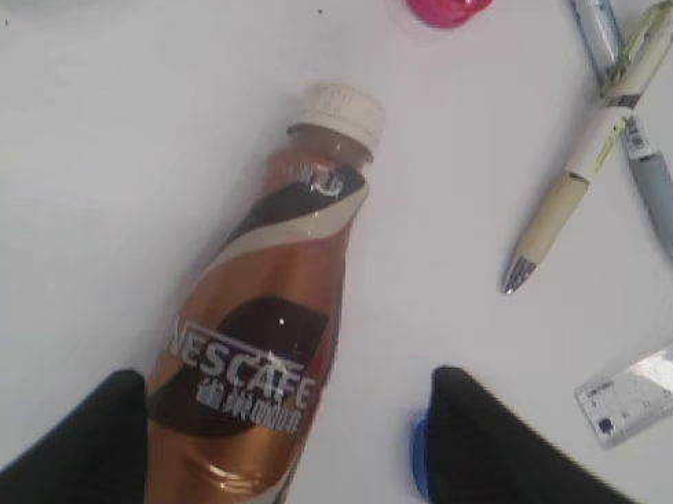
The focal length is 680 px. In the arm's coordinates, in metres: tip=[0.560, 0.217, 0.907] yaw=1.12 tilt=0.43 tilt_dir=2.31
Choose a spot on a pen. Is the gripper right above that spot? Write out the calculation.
Pen: pixel (640, 58)
Where the gripper would land: (236, 349)
Gap right in the image ≈ 0.164 m
Gap up in the image ≈ 0.109 m
Image right, in the arm's axes = (cos(yaw), sin(yaw)) = (cos(1.12), sin(1.12)) = (0.436, 0.900)
Image up, in the arm's axes = (-sin(yaw), cos(yaw)) = (-0.900, 0.436)
Move = gap right · image right + gap up · image up = 0.164 · (0.436, 0.900) + 0.109 · (-0.900, 0.436) = (-0.027, 0.195) m
Target = tip + move = (0.560, 0.217) + (-0.027, 0.195) = (0.533, 0.412) m
Distance to move = √((-0.027)² + 0.195²) = 0.197 m
Lined up (within 0.02 m)? 0.197 ≥ 0.02, so no
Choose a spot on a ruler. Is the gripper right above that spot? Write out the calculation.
Ruler: pixel (635, 398)
Where the gripper would land: (236, 349)
Gap right in the image ≈ 0.177 m
Gap up in the image ≈ -0.030 m
Image right, in the arm's axes = (cos(yaw), sin(yaw)) = (cos(1.12), sin(1.12)) = (0.436, 0.900)
Image up, in the arm's axes = (-sin(yaw), cos(yaw)) = (-0.900, 0.436)
Move = gap right · image right + gap up · image up = 0.177 · (0.436, 0.900) + (-0.030) · (-0.900, 0.436) = (0.104, 0.146) m
Target = tip + move = (0.560, 0.217) + (0.104, 0.146) = (0.664, 0.363) m
Distance to move = √(0.104² + 0.146²) = 0.179 m
Lined up (within 0.02 m)? 0.179 ≥ 0.02, so no
